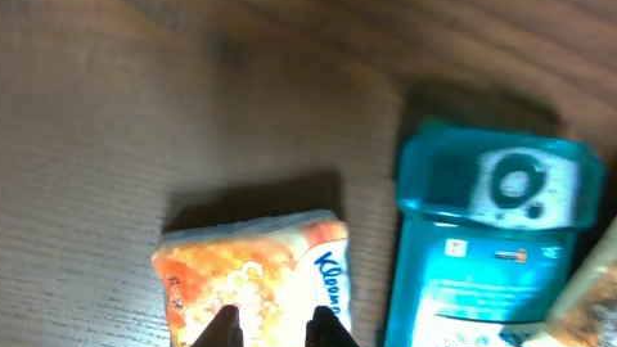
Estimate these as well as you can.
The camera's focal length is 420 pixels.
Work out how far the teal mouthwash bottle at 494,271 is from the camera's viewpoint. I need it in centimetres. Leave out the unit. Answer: 15.7
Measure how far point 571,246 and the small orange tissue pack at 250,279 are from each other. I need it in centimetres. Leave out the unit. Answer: 12.4
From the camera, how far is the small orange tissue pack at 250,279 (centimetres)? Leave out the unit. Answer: 14.5
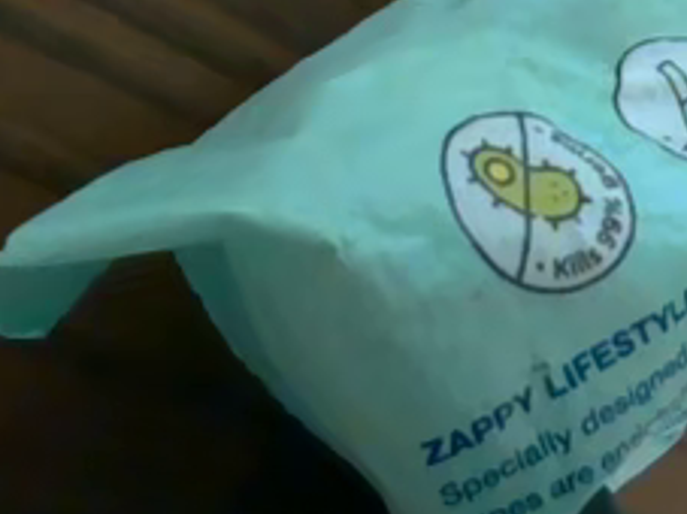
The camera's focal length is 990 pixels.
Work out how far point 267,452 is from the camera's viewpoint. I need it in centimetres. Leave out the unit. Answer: 9.3
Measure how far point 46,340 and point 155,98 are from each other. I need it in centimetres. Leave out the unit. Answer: 2.0
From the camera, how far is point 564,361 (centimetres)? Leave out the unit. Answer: 7.0
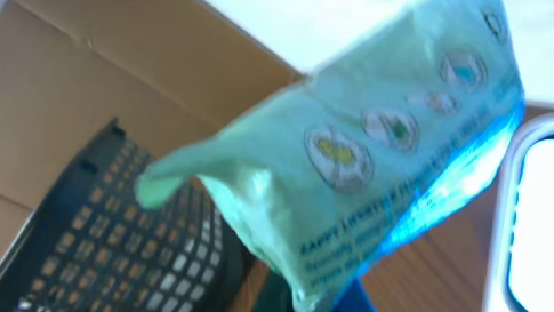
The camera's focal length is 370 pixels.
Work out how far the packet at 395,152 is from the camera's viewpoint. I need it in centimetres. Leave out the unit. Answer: 7.7
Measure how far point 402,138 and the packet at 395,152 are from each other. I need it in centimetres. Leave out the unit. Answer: 0.4
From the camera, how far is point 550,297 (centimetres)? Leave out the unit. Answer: 19.9
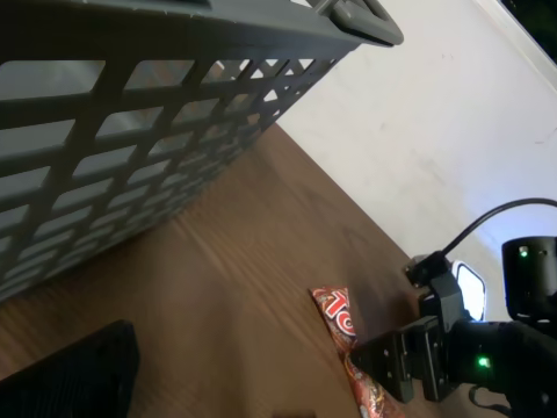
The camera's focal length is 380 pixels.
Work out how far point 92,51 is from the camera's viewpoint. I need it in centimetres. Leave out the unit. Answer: 8.4
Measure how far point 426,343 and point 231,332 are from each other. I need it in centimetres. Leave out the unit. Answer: 17.9
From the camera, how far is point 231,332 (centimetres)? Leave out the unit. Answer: 35.9
